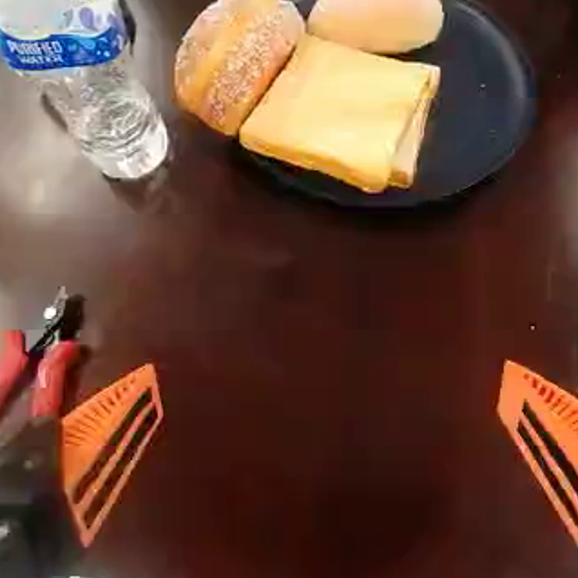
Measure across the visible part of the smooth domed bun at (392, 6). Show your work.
Physical size ≈ 10.4 cm
Edge pixels: (314, 6), (441, 6)
Size in the image = 441 − 314 = 127 px
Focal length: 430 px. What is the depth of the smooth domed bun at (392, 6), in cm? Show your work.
Distance from the camera = focal length × physical size / size in the image = 430 × 10.4 / 127 = 35.2 cm
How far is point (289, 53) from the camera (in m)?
0.32
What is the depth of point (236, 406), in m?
0.26
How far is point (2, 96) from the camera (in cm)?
36.1
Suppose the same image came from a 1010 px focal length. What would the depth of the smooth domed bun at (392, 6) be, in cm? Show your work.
Distance from the camera = focal length × physical size / size in the image = 1010 × 10.4 / 127 = 82.7 cm
